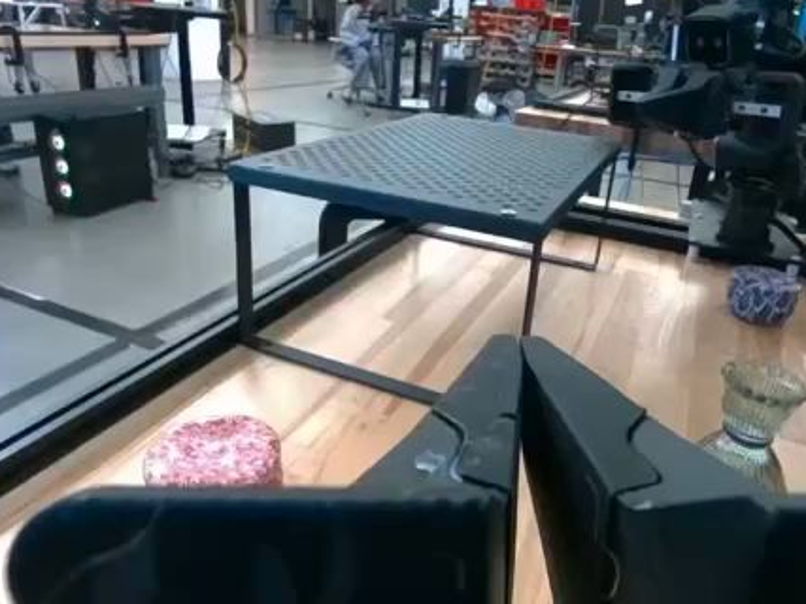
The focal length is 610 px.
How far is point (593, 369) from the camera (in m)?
0.470
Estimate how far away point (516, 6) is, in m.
3.532
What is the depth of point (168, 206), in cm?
300.2
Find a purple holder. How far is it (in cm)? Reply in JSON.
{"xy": [761, 293], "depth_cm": 56.1}
